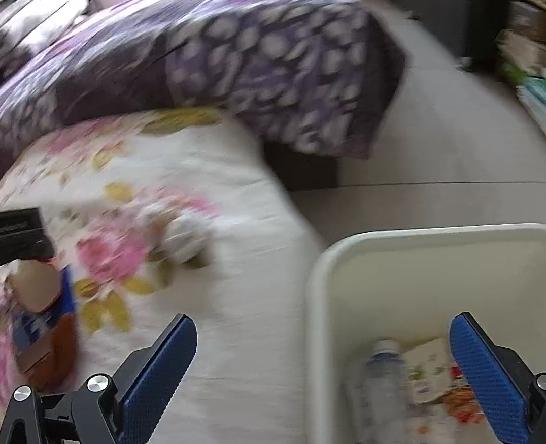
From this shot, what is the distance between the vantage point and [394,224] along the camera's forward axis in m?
0.532

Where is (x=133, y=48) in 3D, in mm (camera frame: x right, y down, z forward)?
(-232, -271, 405)

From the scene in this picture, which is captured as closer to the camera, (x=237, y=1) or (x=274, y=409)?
(x=274, y=409)

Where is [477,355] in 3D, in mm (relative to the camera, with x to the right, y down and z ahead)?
(60, 41, 73)

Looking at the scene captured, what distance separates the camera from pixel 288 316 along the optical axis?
0.628 feet

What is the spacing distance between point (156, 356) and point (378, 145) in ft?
2.249

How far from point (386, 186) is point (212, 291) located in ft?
1.570

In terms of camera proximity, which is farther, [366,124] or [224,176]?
[366,124]

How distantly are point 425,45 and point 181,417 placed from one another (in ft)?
4.605

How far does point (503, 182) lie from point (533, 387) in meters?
0.670

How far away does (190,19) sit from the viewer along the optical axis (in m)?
0.403

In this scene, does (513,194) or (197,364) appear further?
(513,194)

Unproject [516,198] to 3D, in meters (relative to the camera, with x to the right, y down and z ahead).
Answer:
(0.507, -0.055, 0.512)

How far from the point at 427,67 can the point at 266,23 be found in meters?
0.816

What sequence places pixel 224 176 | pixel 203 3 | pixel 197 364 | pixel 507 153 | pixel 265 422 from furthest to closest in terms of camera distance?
pixel 507 153
pixel 203 3
pixel 224 176
pixel 197 364
pixel 265 422

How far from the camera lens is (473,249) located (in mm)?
203

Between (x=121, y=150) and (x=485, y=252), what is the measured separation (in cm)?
39.7

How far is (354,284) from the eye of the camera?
8.91 inches

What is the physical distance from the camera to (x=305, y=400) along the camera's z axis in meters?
0.157

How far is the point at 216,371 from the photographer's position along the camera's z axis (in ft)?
0.577

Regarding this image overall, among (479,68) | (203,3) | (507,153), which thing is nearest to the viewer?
(203,3)

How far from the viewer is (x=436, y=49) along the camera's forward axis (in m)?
1.009

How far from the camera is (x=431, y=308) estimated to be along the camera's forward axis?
0.880ft
